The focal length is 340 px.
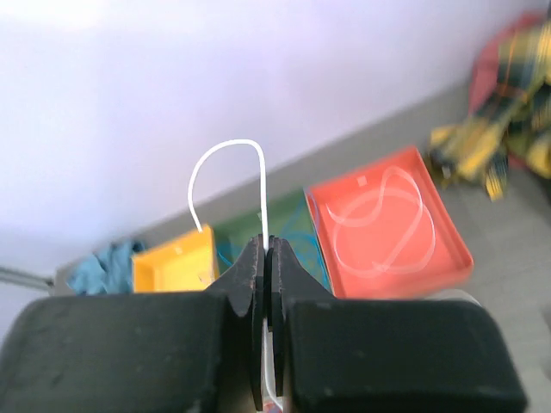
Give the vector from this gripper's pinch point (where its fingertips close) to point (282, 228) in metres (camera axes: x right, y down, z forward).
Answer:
(0.014, 0.023, 0.468)

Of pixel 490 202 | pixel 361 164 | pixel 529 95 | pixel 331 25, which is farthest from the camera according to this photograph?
pixel 361 164

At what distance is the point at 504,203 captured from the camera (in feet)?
1.570

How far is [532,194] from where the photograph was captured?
0.467 metres

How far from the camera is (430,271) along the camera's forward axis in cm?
48.4

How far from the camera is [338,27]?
453 millimetres

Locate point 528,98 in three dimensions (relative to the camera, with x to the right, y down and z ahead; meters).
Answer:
(0.286, -0.123, 0.380)

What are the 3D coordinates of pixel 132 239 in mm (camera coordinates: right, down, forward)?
(-335, 78, 777)

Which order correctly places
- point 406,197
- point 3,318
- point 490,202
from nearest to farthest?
point 490,202
point 406,197
point 3,318

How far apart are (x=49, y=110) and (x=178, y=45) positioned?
21.2 cm

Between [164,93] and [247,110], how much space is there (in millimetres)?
130

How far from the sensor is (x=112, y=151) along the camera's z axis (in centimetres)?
55.9

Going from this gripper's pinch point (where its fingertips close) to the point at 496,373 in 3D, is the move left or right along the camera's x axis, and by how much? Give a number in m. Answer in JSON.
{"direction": "right", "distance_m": 0.022}

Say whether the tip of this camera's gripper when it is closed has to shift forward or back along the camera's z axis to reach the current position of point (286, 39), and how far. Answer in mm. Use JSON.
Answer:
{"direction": "forward", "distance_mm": 303}

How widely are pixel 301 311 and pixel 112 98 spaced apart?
0.526m

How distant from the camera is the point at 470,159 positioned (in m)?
0.428

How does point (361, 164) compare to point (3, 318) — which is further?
point (3, 318)

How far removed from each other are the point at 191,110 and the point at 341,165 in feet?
0.920

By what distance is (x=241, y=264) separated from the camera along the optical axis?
107 mm

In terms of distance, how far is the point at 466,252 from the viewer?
1.381 feet

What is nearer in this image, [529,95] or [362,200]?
[529,95]

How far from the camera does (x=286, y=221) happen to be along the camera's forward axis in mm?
620

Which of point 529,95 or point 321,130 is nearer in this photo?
point 529,95

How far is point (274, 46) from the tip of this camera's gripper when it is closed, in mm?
389

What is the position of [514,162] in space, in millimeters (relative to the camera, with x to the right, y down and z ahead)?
(340, -63, 477)

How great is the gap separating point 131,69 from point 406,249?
46.7cm

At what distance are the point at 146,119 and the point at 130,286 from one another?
13.69 inches
